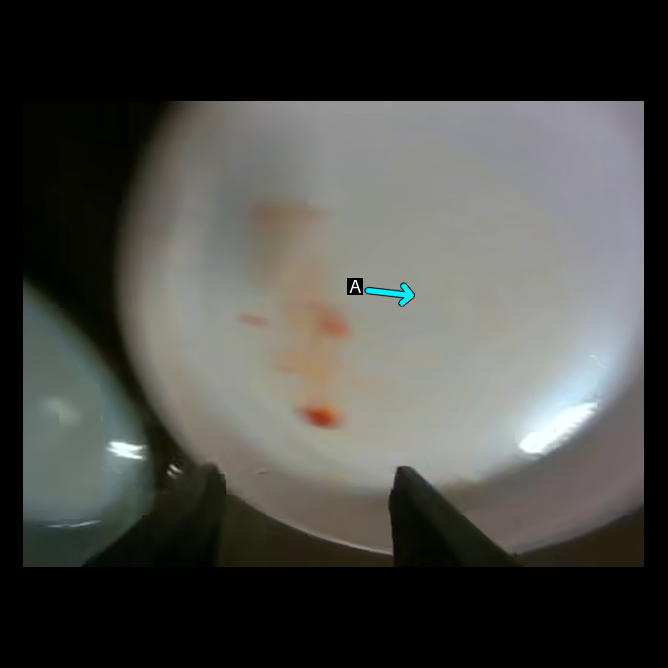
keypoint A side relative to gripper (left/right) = right
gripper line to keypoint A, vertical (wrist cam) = 2.0 centimetres up
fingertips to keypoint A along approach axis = 7.2 centimetres
